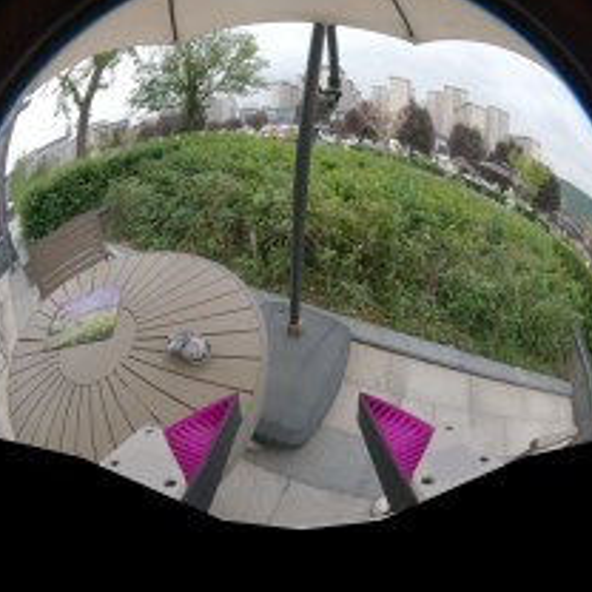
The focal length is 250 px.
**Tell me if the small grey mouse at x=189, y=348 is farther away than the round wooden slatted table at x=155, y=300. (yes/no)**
no

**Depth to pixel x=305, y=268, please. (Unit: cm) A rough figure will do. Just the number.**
184

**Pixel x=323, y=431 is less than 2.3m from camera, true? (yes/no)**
yes

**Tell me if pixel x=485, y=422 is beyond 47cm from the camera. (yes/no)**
yes

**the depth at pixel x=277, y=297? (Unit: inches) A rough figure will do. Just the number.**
76

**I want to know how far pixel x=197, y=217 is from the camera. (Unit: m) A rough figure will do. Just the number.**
2.12

